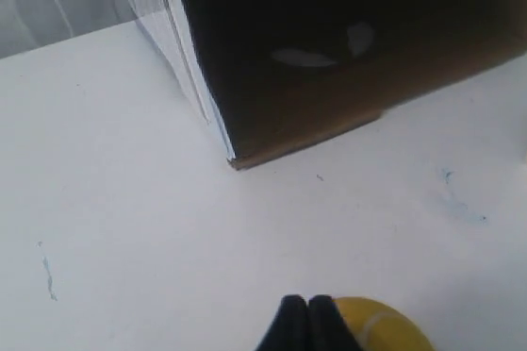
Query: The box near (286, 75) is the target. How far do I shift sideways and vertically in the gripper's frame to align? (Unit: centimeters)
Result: Left: 1.2 cm and up: 4.1 cm.
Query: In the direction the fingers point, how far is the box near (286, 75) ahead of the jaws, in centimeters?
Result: About 26.2 cm.
